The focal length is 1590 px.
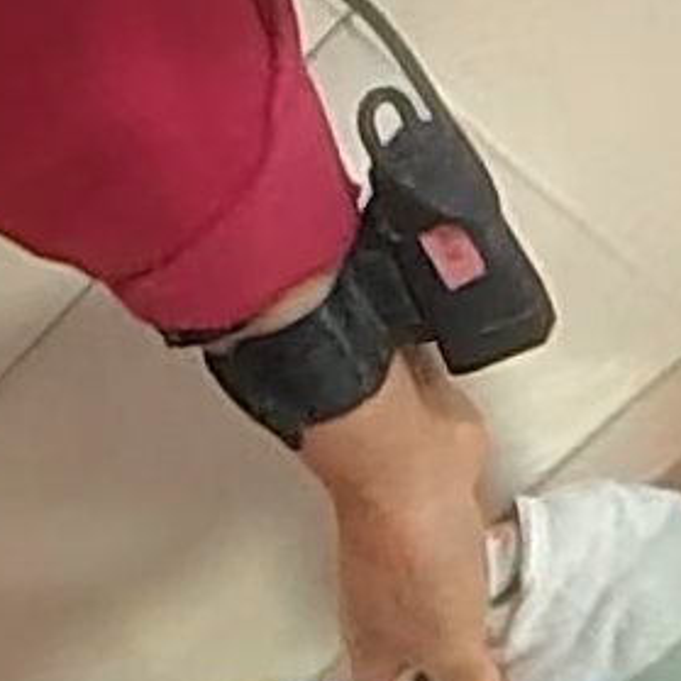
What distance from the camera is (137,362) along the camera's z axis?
40.34 inches

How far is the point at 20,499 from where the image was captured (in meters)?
1.025

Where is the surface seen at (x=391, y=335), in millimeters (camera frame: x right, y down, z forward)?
(15, -2, 477)

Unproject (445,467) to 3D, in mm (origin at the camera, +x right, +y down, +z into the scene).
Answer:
(32, 39, 507)

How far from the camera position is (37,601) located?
1002 millimetres

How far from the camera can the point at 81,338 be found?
103.5cm

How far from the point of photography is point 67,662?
98.7 cm

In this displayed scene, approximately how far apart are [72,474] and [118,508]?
1.54 inches

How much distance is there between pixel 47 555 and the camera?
3.318 feet

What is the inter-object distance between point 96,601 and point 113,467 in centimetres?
8.5

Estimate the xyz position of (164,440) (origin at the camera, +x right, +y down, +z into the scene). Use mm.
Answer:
(-111, 64, 1008)

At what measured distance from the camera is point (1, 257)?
1039mm

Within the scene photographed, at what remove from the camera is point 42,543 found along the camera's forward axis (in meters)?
1.014

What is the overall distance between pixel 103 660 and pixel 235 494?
130mm

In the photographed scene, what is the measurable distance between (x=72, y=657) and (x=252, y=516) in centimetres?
14.4

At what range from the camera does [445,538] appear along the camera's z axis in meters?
0.512
